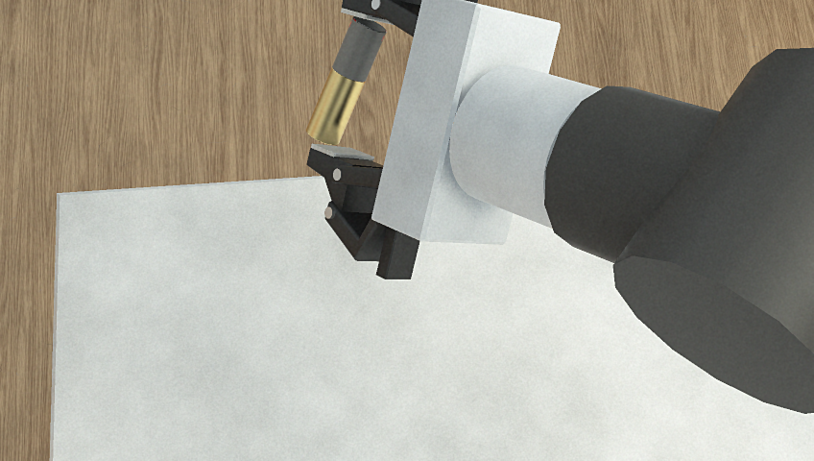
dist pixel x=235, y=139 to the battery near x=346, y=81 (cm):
100
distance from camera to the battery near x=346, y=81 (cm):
49
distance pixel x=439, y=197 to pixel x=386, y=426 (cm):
14
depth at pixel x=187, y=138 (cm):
148
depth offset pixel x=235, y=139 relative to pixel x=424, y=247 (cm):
91
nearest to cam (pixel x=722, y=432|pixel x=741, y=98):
pixel x=741, y=98
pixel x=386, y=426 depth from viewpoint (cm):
54
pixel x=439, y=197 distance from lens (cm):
44
